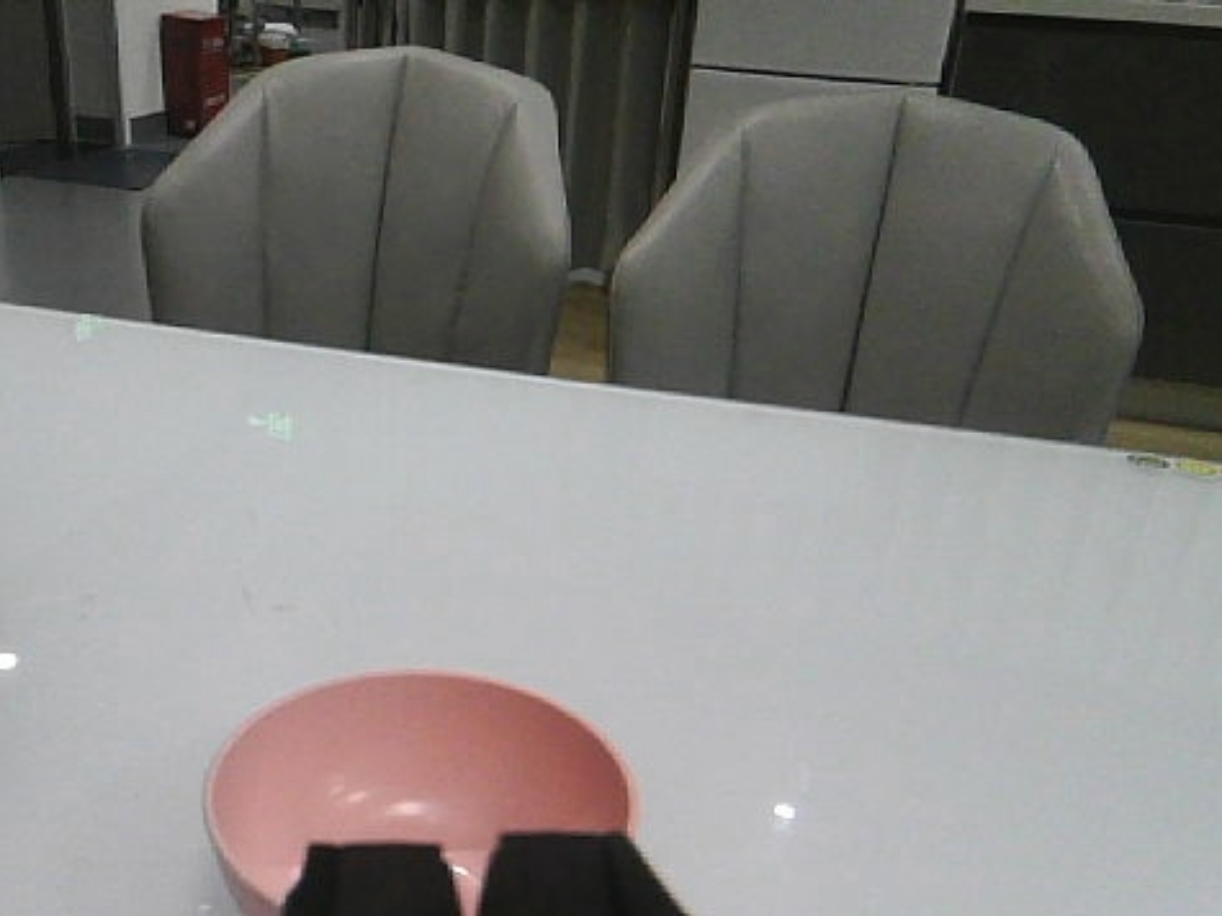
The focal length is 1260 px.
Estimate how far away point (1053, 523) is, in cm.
71.8
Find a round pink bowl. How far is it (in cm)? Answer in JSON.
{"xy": [451, 760], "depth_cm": 45.1}
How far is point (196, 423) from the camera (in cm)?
82.4
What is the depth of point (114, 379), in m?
0.897
